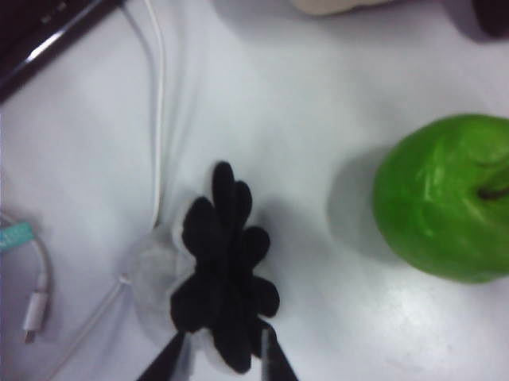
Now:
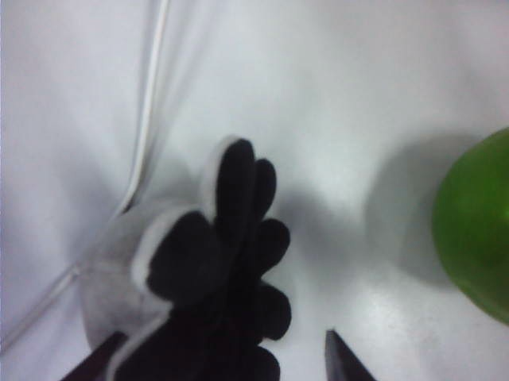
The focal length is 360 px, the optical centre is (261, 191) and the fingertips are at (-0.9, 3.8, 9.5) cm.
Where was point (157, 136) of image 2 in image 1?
[167, 176]
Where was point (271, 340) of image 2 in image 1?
[266, 316]
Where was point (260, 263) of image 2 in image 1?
[250, 258]
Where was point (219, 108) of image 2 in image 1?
[210, 149]
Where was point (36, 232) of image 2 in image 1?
[92, 259]
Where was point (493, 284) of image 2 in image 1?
[408, 244]
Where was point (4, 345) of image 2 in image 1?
[73, 347]
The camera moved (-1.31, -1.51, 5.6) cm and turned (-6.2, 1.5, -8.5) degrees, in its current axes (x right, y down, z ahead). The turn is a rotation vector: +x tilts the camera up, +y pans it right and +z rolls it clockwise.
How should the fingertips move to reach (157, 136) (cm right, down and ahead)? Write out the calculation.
Match in image 1: (167, 176)
Lens distortion: small, but there's too little parallax to triangulate reliably
Estimated depth ≈ 14.6 cm
Right of the camera = (x - centre x) · depth / focal length = (157 - 261) · 14.6 / 360 = -4.2 cm
Down from the camera = (y - centre y) · depth / focal length = (136 - 191) · 14.6 / 360 = -2.2 cm
From the fingertips = (right, down, depth) - fingertips = (-4.2, -2.2, 14.6) - (-0.9, 3.8, 9.5) = (-3.3, -6.0, 5.1) cm
Would the fingertips close on that exact spot? no
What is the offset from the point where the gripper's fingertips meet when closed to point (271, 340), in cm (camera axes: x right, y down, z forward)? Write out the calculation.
Match in image 1: (266, 316)
Lens distortion: small
With the camera's turn undone = (266, 316) rotated by (6.2, -1.5, 8.5) degrees = (241, 273)
Shift in y = 273 - 340 = -67 px
Pixels from centre = 273 - 191 = 82 px
Depth = (focal length · move down - pixels from centre · move ahead) / shift = (360 · (-1.51) - 82 · 5.6) / (-67) = (-543.6 - 459.2) / (-67) = -1002.8 / (-67) = 15.0 cm
Right of the camera = (x - centre x) · depth / focal length = (271 - 261) · 15.0 / 360 = 0.4 cm
Down from the camera = (y - centre y) · depth / focal length = (340 - 191) · 15.0 / 360 = 6.2 cm
From the fingertips = (right, down, depth) - fingertips = (0.4, 6.2, 15.0) - (-0.9, 3.8, 9.5) = (1.3, 2.4, 5.5) cm
Would the fingertips close on that exact spot? no
